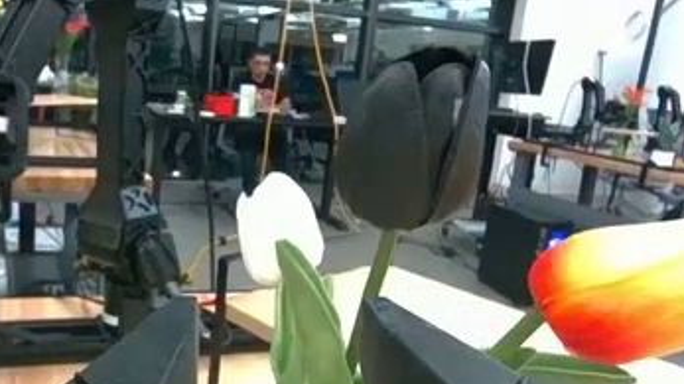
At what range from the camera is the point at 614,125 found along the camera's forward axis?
3888mm

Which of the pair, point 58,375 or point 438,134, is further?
point 58,375

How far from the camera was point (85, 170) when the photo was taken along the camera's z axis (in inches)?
62.70

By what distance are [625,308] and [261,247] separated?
15.3 centimetres

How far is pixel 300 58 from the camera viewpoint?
5.151 metres

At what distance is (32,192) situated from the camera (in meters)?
1.443

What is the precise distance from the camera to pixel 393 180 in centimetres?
15.3

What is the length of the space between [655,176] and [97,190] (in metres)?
3.047

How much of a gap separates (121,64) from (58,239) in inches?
102.12

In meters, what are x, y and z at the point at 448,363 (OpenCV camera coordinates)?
(0.013, 0.021, 0.080)

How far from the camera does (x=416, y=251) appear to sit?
4217mm

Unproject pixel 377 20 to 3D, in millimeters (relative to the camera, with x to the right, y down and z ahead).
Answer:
(270, -1416, 5496)

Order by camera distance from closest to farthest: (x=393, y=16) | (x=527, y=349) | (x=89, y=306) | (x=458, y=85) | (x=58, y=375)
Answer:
(x=458, y=85)
(x=527, y=349)
(x=58, y=375)
(x=89, y=306)
(x=393, y=16)

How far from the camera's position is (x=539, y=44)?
13.803 ft

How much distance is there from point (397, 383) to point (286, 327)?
182 millimetres

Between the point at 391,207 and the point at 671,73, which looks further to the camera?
the point at 671,73

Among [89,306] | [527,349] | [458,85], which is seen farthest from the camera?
[89,306]

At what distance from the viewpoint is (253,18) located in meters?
5.051

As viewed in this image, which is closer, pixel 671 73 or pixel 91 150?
pixel 91 150

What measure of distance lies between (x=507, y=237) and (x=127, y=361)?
12.120 feet

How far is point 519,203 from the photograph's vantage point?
372.7 centimetres

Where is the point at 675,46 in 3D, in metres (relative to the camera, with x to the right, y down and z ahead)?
(1.956, -0.863, 4.231)

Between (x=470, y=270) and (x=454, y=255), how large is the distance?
0.770ft
